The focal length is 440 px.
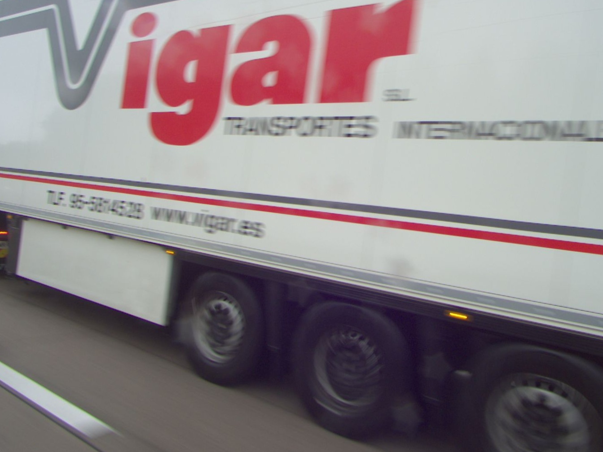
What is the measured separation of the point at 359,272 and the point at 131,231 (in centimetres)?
252

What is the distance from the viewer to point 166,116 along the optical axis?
4323 millimetres

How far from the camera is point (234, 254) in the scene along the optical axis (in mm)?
3693

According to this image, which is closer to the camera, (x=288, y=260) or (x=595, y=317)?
(x=595, y=317)

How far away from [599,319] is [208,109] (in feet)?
11.0

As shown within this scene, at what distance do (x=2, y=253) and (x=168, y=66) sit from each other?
3.93 metres

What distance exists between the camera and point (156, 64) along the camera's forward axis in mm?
4481

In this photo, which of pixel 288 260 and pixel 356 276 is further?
pixel 288 260

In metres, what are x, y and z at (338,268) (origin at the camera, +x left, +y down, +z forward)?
(-0.26, 0.29, 3.12)

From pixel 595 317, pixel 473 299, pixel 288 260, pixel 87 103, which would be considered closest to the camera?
pixel 595 317

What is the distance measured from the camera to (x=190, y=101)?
13.6ft

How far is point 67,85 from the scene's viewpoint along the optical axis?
5.37 meters

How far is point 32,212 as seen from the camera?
223 inches

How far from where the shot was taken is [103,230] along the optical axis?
4.75 meters

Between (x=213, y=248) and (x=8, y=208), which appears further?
(x=8, y=208)

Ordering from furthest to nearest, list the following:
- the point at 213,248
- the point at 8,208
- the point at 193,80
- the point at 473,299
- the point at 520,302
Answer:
the point at 8,208 > the point at 193,80 > the point at 213,248 > the point at 473,299 > the point at 520,302

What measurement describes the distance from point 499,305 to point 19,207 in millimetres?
5744

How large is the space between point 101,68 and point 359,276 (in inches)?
146

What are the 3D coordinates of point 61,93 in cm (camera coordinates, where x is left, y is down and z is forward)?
(277, -149, 548)

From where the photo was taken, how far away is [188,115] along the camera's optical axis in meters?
4.16

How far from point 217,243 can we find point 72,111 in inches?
106

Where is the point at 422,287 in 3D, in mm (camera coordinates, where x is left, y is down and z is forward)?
(-763, 376, 2718)

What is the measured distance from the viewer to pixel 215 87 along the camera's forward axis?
3956mm
